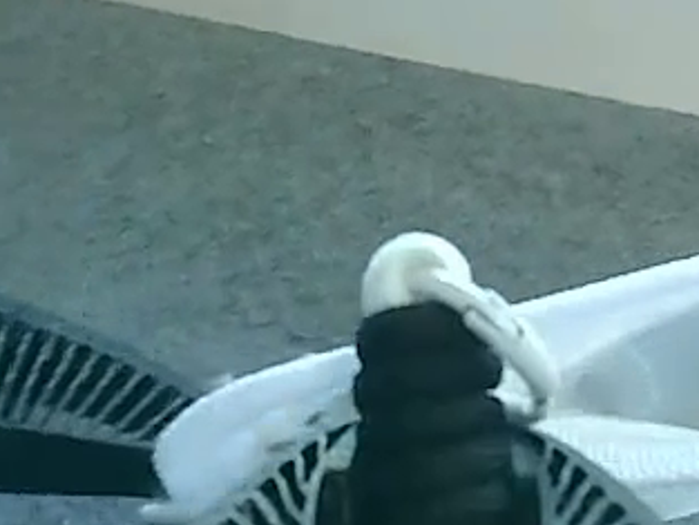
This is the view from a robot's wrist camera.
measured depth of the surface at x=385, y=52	0.595 m
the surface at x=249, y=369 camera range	0.403 m
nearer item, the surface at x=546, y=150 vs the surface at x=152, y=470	The surface at x=152, y=470
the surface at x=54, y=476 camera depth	0.162 m
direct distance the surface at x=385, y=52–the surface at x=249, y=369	0.261 m
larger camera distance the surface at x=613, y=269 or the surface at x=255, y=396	The surface at x=613, y=269
